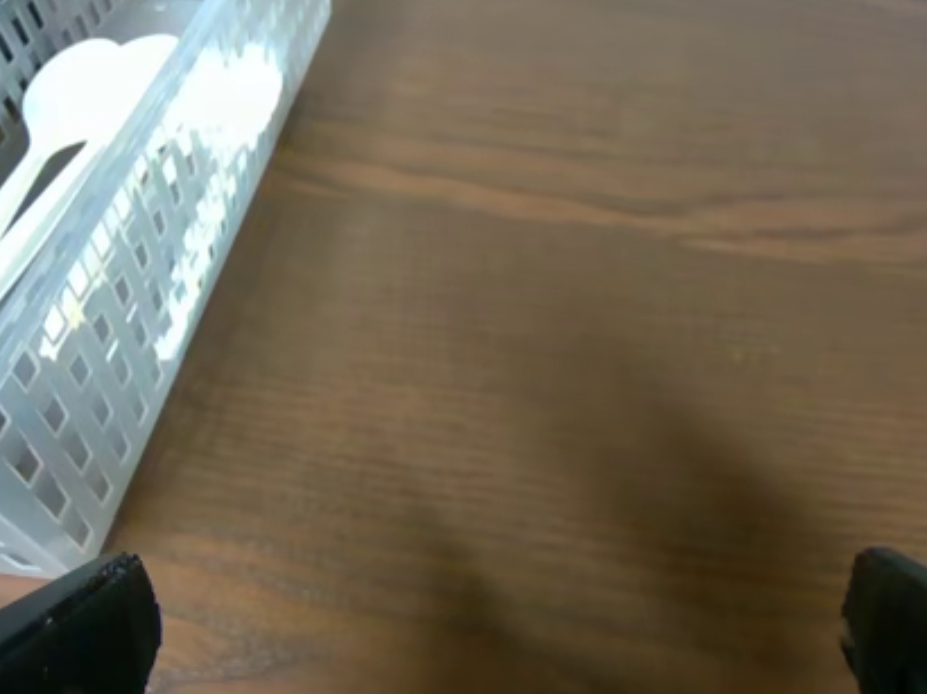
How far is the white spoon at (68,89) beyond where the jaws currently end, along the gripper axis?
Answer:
Roughly 0.260m ahead of the tips.
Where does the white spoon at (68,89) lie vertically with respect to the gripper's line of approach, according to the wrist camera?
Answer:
That's 0.040m up, gripper frame.
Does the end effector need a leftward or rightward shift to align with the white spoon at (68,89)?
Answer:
It's left for the white spoon at (68,89).
